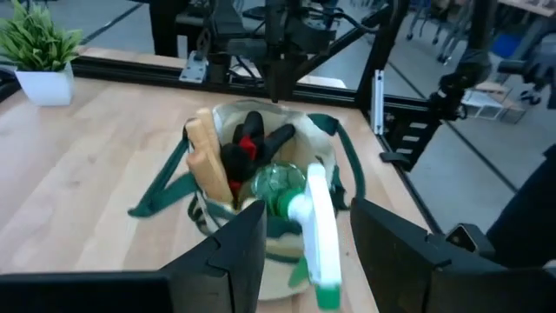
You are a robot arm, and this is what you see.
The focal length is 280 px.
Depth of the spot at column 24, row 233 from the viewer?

~0.32 m.

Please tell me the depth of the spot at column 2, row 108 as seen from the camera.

~0.48 m.

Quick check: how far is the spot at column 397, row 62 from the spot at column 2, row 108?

~4.22 m.

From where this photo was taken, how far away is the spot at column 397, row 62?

~3.90 m.

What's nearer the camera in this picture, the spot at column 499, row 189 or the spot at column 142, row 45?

The spot at column 499, row 189.

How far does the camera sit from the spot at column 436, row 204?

~1.84 m.

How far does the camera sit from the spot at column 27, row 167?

~0.39 m.

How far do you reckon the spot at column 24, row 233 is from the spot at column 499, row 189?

~2.64 m.

